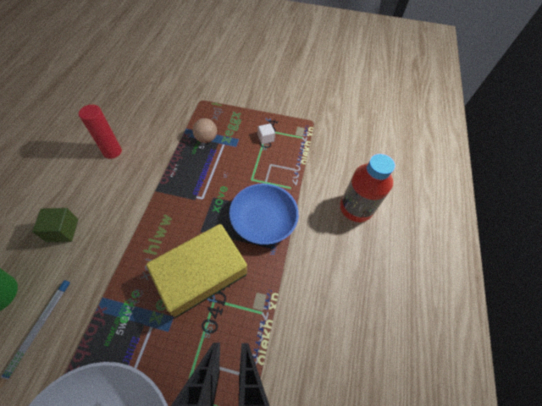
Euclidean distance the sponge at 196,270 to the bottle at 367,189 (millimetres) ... 237
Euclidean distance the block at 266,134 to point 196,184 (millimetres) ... 142
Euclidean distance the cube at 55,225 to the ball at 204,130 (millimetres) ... 250
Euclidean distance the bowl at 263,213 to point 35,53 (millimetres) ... 606
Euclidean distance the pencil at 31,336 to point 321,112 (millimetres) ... 545
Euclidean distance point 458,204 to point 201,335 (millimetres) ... 422
